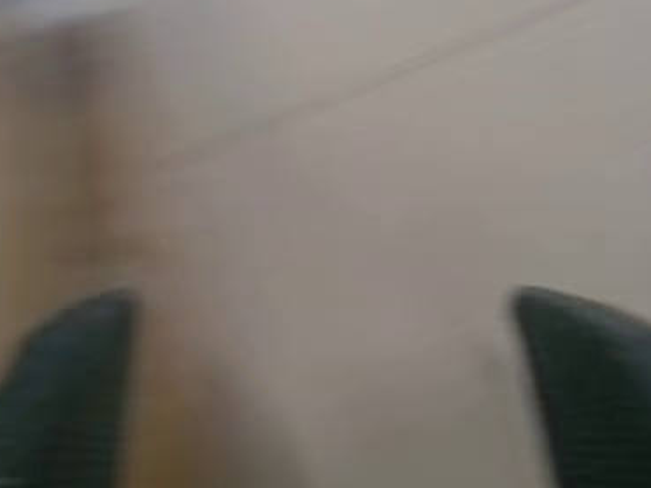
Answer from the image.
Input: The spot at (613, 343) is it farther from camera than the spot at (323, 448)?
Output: No.
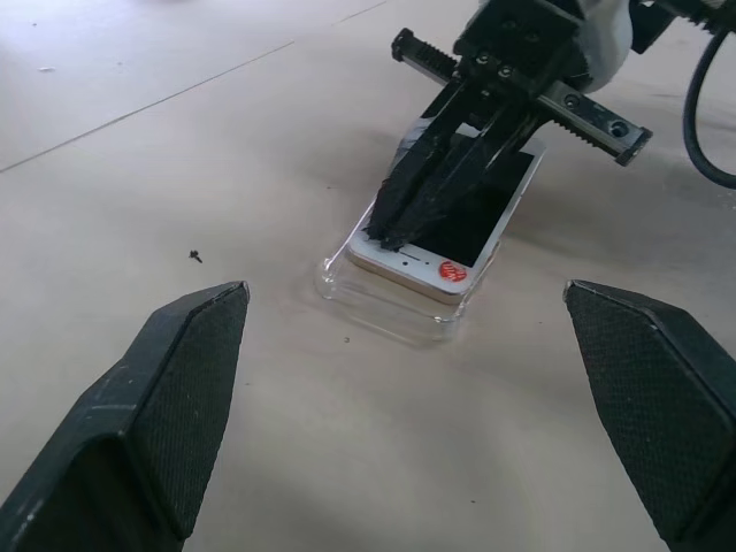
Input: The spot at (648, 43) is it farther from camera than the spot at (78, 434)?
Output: Yes.
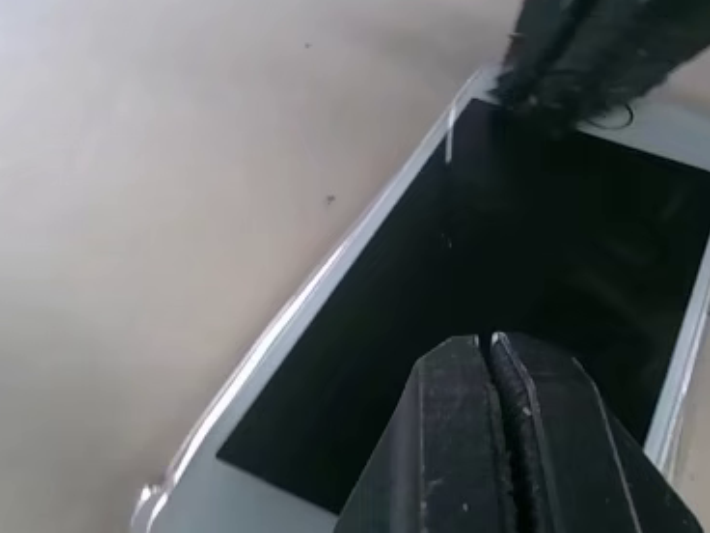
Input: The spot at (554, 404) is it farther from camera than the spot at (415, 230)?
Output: No.
